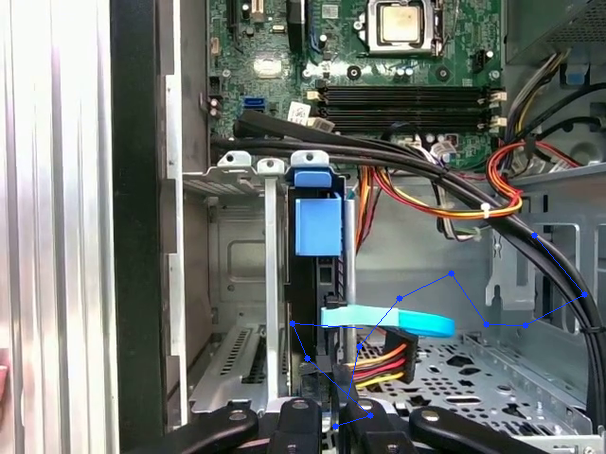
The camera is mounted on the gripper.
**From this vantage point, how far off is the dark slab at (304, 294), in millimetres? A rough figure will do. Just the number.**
177

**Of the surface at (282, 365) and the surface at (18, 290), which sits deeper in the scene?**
surface at (18, 290)

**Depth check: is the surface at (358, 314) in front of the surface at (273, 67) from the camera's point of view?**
yes

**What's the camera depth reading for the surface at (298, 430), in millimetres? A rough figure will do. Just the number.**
100

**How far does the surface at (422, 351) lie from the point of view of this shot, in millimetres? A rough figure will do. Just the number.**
307

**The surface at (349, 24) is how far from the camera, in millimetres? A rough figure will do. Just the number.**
310

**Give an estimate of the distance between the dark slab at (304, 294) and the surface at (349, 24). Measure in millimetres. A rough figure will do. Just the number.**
246

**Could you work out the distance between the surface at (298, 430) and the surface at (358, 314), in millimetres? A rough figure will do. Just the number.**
71

